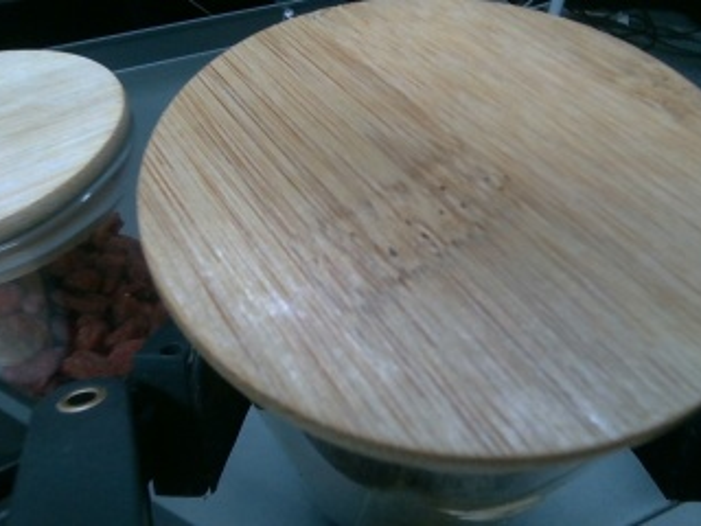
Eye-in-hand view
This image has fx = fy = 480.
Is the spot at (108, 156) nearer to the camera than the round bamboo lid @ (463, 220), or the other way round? That's the round bamboo lid @ (463, 220).
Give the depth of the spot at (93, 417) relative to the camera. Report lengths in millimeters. Roughly 69 millimeters.
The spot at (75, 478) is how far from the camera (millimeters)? That's 59 millimeters.
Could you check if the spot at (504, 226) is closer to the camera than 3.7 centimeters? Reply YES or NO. NO
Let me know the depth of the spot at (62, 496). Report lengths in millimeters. It's roughly 57 millimeters from the lens.
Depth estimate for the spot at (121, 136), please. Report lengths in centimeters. Roughly 9.9 centimeters.
